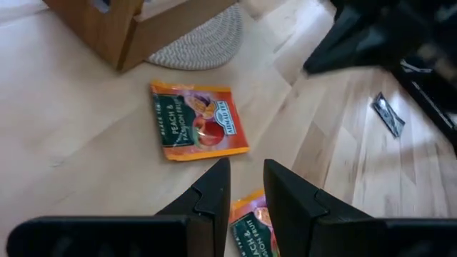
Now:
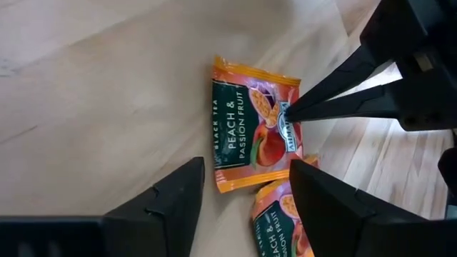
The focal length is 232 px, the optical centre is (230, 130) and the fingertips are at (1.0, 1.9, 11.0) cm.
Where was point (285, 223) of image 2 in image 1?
[262, 230]
